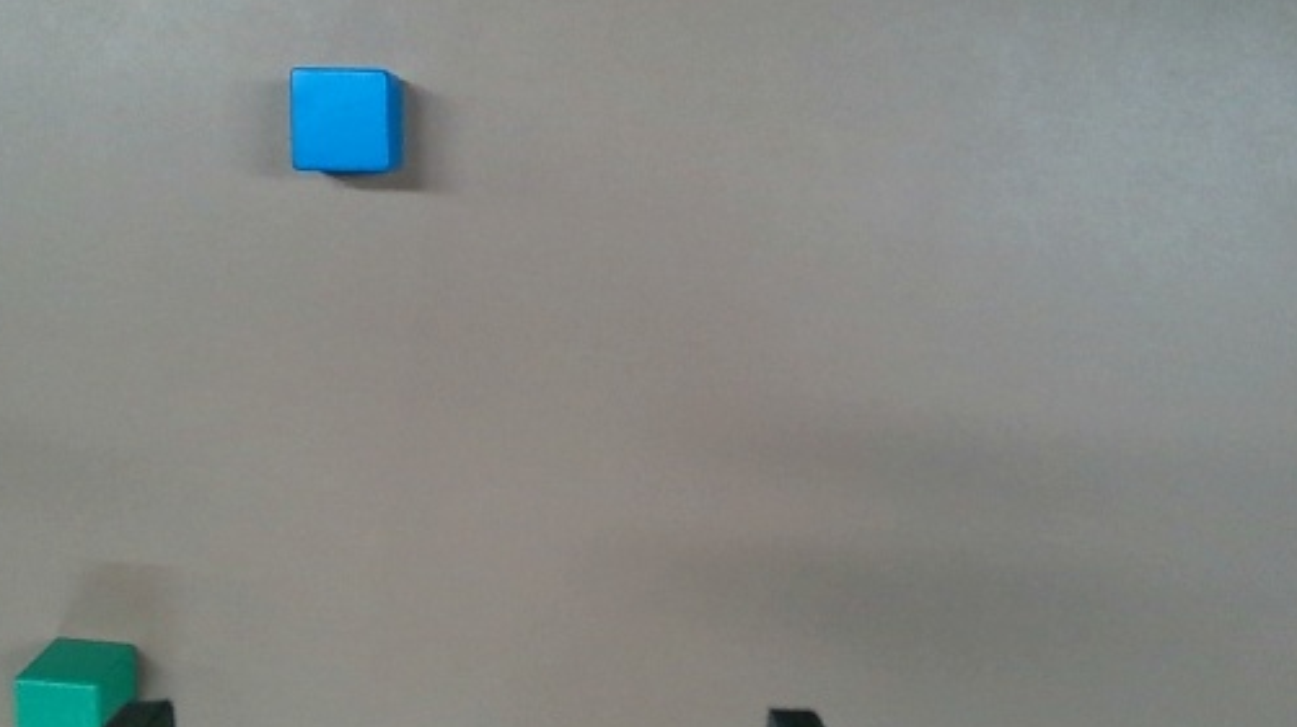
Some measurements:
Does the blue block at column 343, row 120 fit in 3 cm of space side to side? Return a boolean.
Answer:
false
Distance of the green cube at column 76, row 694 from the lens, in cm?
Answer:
Estimated at 56.5 cm.
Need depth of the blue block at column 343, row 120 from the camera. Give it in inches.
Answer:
Estimated at 19.6 in.
